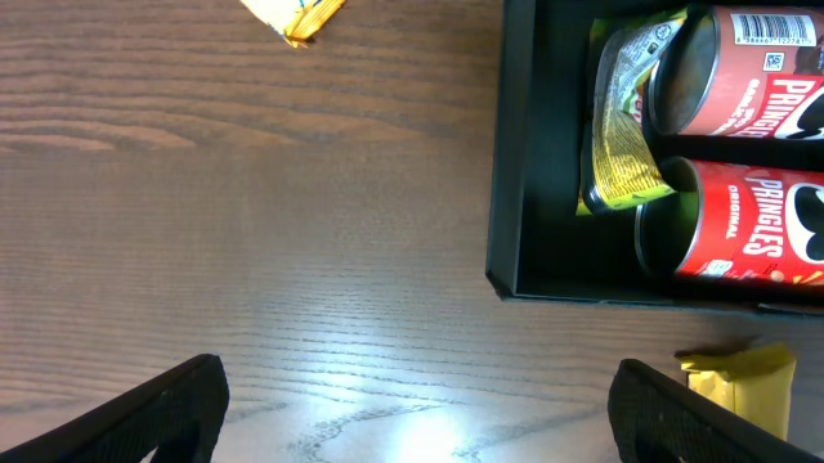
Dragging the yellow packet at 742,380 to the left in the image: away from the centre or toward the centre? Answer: Toward the centre.
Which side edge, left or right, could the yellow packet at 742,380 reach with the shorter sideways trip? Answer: Right.
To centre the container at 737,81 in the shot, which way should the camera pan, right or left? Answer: Right.
